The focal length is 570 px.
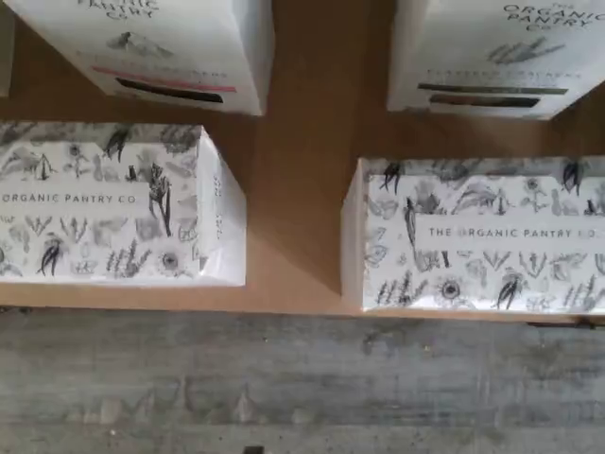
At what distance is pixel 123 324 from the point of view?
481mm

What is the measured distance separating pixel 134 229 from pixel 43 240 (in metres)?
0.037

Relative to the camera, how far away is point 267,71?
1.333 ft

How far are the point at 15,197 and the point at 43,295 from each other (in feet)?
0.663

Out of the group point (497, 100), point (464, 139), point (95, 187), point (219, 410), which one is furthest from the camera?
point (219, 410)

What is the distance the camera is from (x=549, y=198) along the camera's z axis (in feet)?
0.766

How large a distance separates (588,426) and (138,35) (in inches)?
17.79

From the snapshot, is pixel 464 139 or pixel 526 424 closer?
pixel 464 139

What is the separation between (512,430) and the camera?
47.6cm

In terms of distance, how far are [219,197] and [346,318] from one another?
24.7 centimetres

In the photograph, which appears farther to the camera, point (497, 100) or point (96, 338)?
point (96, 338)

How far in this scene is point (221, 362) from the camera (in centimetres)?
47.9

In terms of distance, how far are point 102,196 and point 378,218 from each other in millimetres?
113

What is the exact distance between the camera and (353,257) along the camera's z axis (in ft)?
0.956

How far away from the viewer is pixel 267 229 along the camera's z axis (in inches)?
16.55

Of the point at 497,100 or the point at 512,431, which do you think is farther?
the point at 512,431

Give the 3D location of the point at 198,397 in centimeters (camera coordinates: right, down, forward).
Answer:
(-9.3, 13.3, 47.5)

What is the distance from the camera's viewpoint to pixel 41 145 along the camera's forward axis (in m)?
0.235

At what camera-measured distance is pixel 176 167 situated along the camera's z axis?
0.765ft

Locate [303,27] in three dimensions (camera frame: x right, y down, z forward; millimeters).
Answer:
(-5, -159, 435)

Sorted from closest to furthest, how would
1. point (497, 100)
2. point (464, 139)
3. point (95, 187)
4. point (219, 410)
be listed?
1. point (95, 187)
2. point (497, 100)
3. point (464, 139)
4. point (219, 410)

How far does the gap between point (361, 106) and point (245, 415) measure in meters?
0.266

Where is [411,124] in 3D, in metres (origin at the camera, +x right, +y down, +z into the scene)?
(0.076, -0.085, 0.428)
